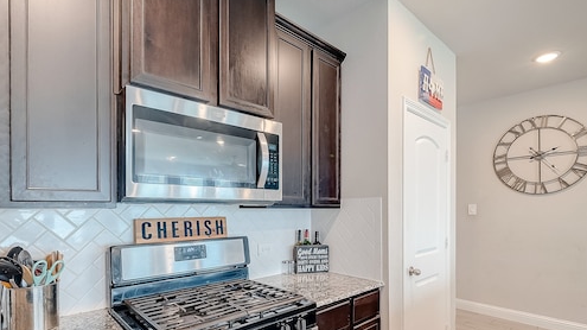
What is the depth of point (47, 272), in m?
1.226
